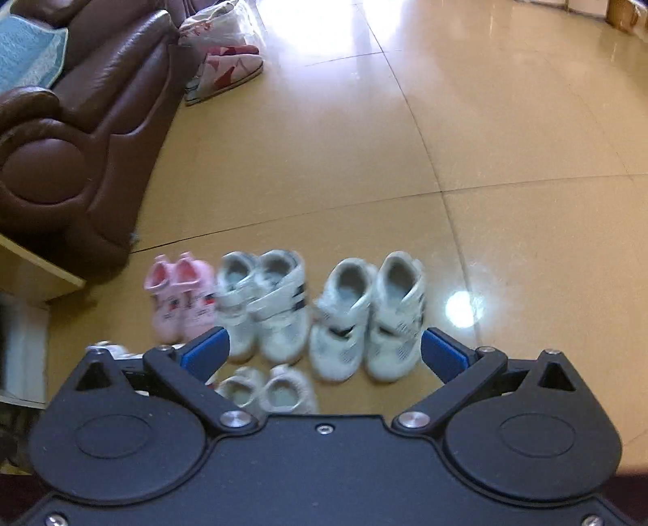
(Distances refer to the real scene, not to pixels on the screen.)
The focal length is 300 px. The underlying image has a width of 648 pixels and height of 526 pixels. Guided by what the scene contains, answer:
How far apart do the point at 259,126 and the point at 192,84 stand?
15.19 inches

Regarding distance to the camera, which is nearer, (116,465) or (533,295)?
(116,465)

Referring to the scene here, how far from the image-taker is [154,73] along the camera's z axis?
58.3 centimetres

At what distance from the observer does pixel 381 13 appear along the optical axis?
797 mm

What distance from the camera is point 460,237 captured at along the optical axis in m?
0.42

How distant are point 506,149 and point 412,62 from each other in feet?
1.16

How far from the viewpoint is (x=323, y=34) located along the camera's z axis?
77.2 cm

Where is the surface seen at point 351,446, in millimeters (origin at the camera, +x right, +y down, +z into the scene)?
(5, 36, 51)

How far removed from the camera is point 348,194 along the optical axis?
1.601 feet

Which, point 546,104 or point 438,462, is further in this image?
point 546,104

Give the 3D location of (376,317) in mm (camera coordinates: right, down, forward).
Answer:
(53, 60, 328)

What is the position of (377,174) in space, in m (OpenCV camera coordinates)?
(0.083, -0.153, 0.493)

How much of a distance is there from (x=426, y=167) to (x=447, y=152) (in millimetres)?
57

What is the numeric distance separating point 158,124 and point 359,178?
0.56 meters

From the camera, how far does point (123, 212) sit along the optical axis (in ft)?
1.73

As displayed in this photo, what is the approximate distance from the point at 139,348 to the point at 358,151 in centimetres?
54.6

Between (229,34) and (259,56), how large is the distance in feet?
0.49

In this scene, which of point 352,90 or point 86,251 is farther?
point 352,90

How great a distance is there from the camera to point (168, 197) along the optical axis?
1.929 feet

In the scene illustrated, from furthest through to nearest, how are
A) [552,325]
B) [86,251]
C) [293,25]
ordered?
1. [293,25]
2. [86,251]
3. [552,325]

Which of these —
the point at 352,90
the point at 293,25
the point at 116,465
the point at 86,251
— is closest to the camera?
the point at 116,465

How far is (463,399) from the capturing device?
0.06 metres

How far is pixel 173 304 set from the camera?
40.5cm
